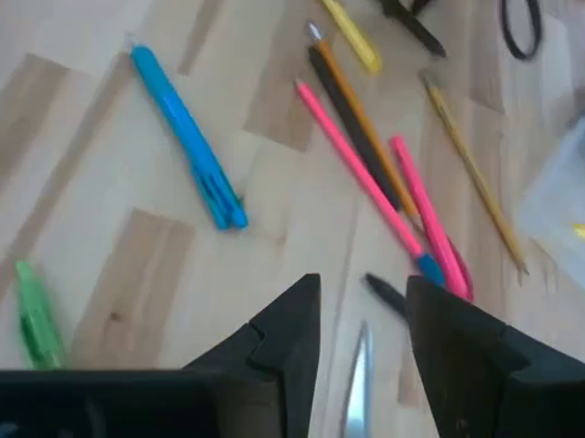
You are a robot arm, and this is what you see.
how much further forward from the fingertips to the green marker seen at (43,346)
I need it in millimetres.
Something like 52 millimetres.

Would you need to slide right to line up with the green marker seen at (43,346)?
no

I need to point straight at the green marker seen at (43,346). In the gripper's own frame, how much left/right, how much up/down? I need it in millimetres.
Move 141 millimetres left and 60 millimetres down.

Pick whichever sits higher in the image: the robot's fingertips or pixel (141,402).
The robot's fingertips are higher in the image.

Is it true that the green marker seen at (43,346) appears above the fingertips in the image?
No.

